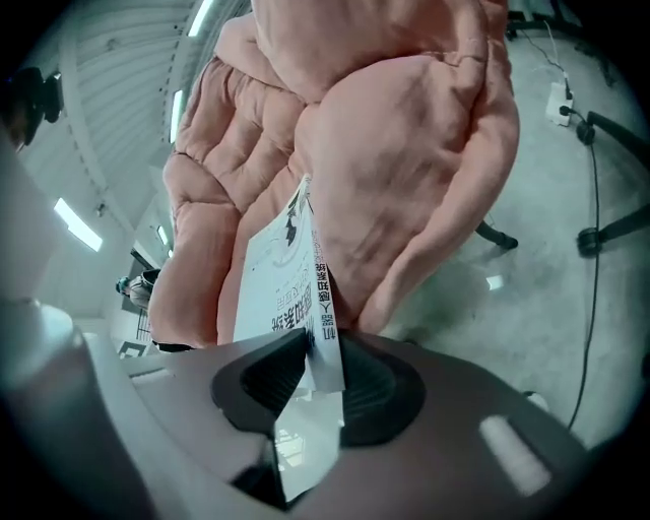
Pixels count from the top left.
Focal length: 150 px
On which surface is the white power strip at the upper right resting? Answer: On the grey floor
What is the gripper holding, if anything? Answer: A white book
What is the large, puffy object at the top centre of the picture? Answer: A pink padded cushion
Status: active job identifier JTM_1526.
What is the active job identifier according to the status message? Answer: The active job identifier is JTM_1526.
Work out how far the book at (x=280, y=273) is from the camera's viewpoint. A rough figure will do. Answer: 7 inches
